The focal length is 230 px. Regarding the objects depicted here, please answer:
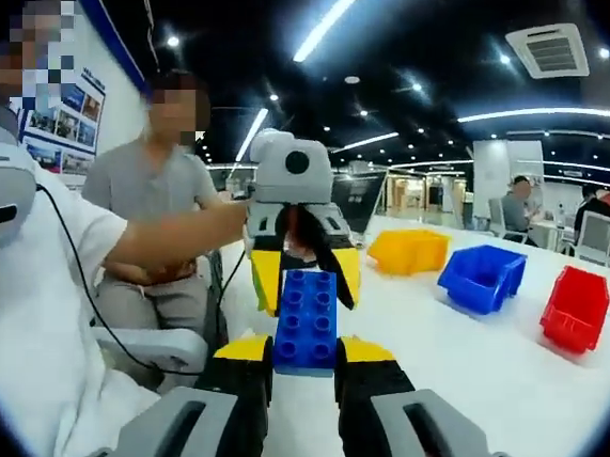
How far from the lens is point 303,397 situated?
0.153 m

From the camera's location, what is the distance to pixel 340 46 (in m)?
1.995

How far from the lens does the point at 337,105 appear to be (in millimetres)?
3550

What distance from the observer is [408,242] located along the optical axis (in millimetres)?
420

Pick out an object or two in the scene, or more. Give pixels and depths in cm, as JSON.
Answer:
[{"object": "blue bin", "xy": [481, 277], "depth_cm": 34.8}, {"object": "yellow bin", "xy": [408, 250], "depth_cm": 42.1}]

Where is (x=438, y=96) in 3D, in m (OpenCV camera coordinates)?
(2.106, -2.087, 2.635)

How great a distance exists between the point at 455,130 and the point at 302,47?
3598 millimetres

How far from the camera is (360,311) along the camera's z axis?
0.306 m

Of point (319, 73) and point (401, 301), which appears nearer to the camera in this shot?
point (401, 301)

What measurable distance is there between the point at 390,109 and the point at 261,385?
169.53 inches

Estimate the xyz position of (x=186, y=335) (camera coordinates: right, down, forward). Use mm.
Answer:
(-204, 185, 316)

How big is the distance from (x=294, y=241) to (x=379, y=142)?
5279 millimetres

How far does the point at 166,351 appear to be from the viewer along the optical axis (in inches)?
11.16

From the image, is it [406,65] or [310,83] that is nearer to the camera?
[406,65]

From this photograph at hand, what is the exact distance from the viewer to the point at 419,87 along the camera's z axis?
8.333 feet

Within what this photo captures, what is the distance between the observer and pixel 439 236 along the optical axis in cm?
48.0

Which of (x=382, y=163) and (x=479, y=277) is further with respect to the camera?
(x=382, y=163)

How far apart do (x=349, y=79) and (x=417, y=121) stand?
1833 mm
